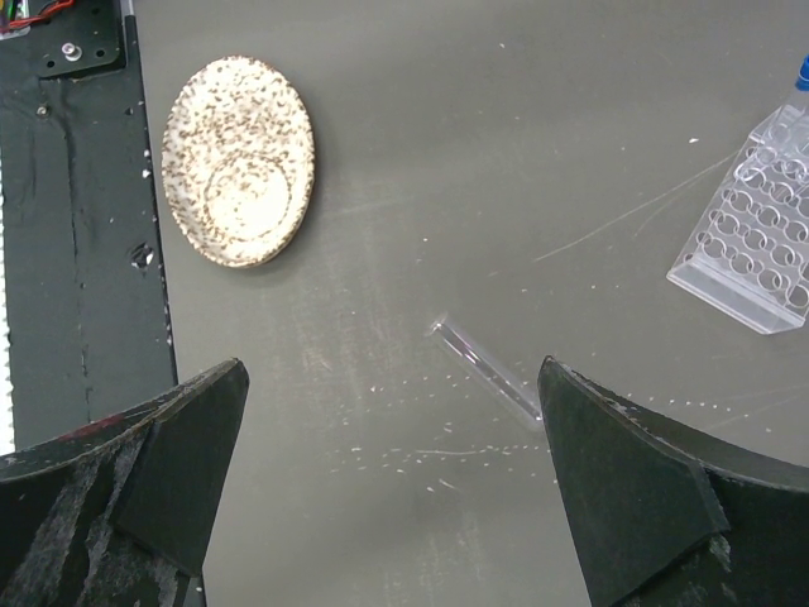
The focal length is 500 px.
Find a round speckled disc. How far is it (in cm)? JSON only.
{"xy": [237, 139], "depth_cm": 37.3}
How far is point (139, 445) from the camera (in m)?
0.089
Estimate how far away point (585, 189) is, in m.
0.359
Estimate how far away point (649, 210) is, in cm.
35.3
